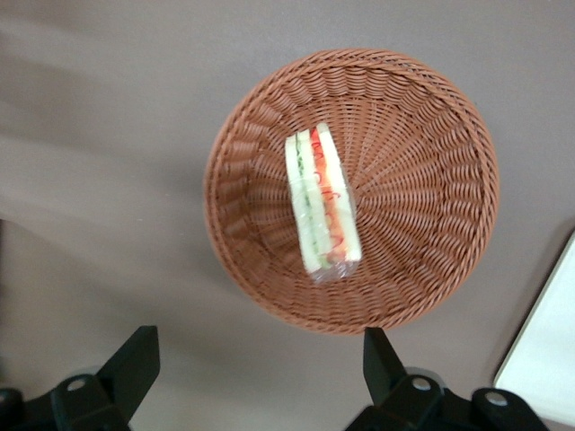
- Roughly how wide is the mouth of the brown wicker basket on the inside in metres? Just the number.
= 0.273
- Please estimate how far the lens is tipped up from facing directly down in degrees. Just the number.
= 15
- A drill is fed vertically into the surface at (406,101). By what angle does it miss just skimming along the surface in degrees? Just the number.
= 23
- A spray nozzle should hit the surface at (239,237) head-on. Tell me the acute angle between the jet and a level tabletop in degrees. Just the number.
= 33
